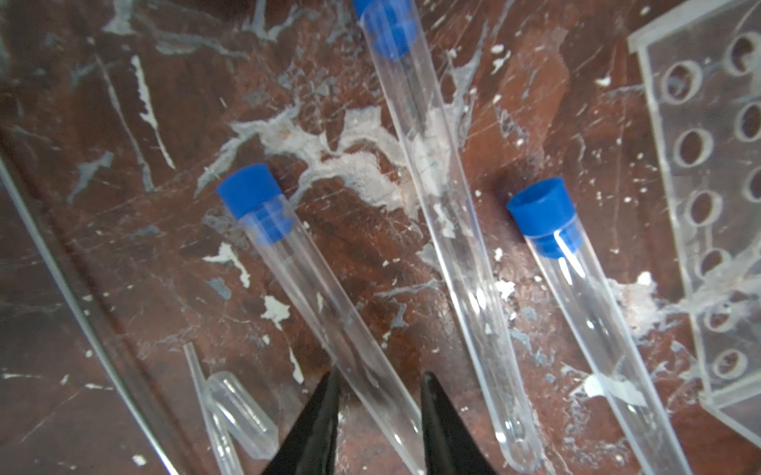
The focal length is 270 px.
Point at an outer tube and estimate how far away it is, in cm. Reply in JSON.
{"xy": [540, 206], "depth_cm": 7.8}
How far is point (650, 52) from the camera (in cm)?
8.1
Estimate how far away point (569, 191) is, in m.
0.090
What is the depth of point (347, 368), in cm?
10.0
